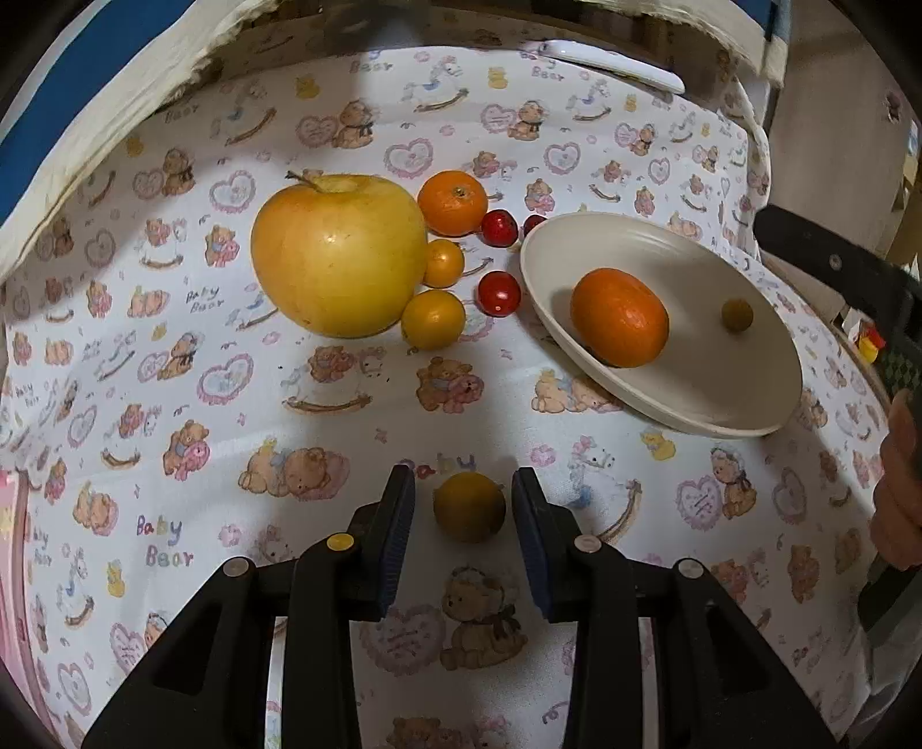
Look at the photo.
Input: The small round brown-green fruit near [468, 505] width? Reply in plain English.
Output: 0.9 inches or so.
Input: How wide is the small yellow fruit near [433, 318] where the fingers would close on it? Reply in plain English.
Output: Something like 1.2 inches.
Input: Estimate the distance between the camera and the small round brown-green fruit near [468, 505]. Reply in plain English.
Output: That's 4.3 inches.
